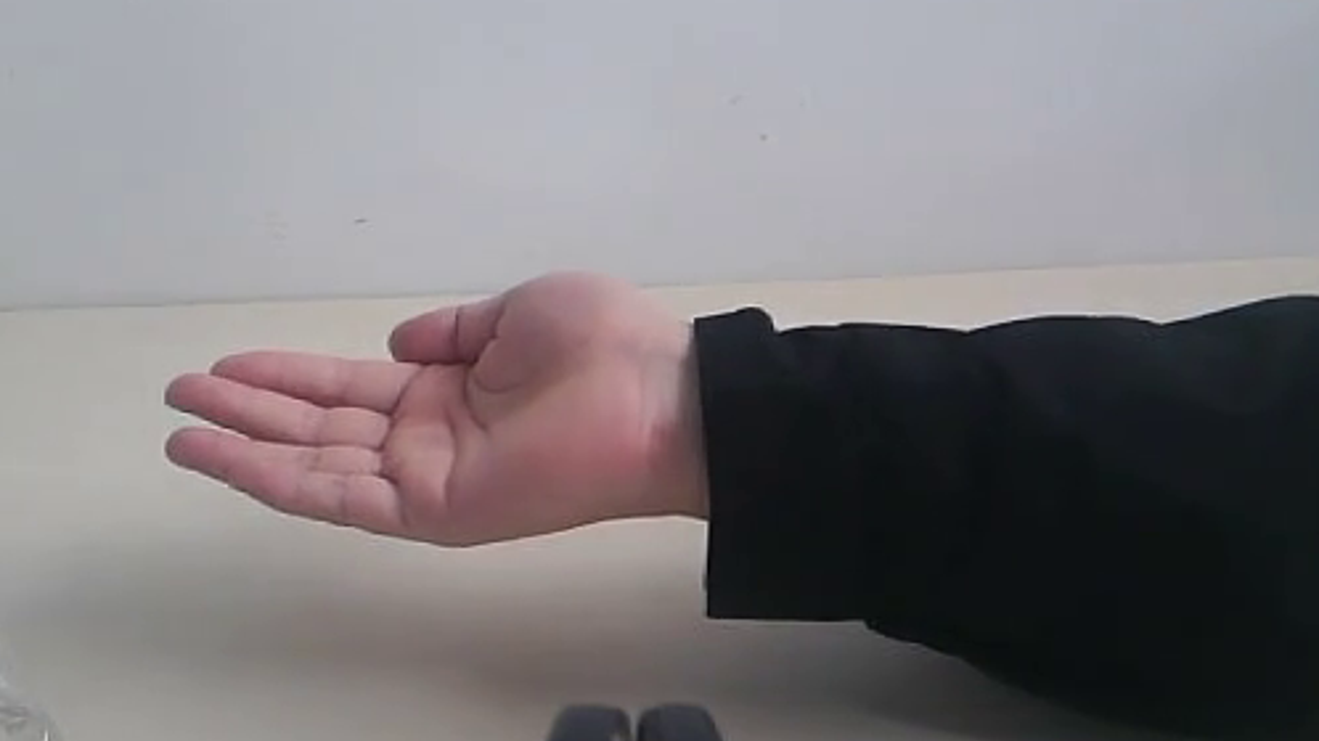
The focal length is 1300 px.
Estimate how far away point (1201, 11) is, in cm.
63.5
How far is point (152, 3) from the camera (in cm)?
61.4
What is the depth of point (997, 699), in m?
0.419
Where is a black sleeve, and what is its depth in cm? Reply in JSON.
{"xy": [1198, 527], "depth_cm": 32.7}
